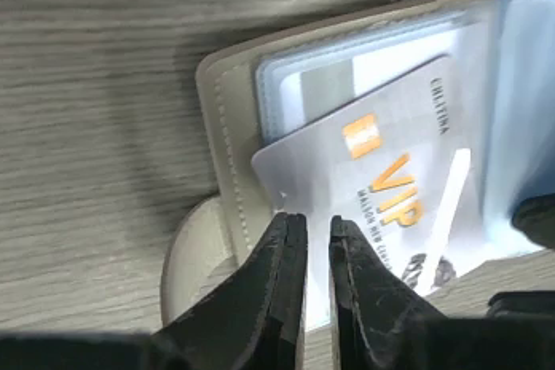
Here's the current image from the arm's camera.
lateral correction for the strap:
Left.
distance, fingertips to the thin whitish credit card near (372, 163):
0.023 metres.
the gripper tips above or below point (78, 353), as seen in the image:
Above.
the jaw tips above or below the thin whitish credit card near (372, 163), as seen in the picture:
Below.
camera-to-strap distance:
0.159 metres.
